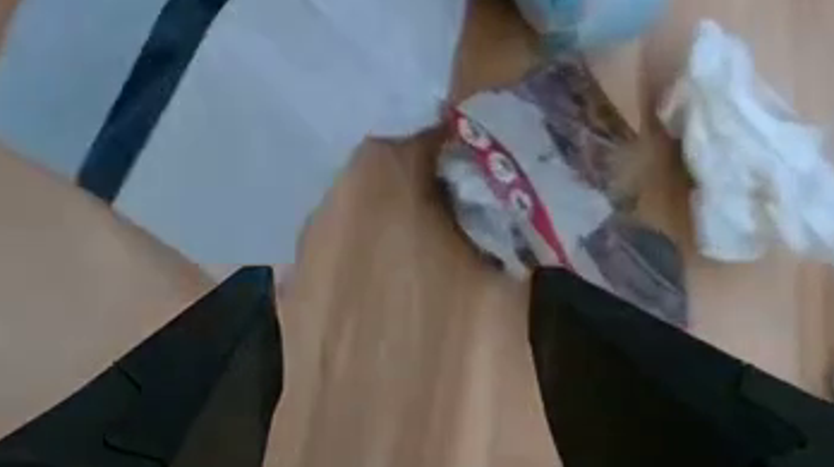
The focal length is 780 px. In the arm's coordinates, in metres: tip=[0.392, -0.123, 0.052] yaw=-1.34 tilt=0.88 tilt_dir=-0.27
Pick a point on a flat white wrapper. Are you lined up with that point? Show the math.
Flat white wrapper: at (214, 63)
Spot straight below the gripper: (264, 351)
Offset right in the image: about -0.020 m
Offset up in the image: about 0.050 m
Image right, in the arm's axes = (cos(yaw), sin(yaw)) = (cos(-1.34), sin(-1.34)) = (0.229, -0.973)
Image up, in the arm's axes = (-sin(yaw), cos(yaw)) = (0.973, 0.229)
Move = offset right * image right + offset up * image up = -0.020 * (0.229, -0.973) + 0.050 * (0.973, 0.229) = (0.044, 0.031) m
Goal = tip + move = (0.392, -0.123) + (0.044, 0.031) = (0.436, -0.092) m
Distance to move = sqrt(0.044^2 + 0.031^2) = 0.054 m
Lined up (within 0.02 m)? 0.054 >= 0.02, so no
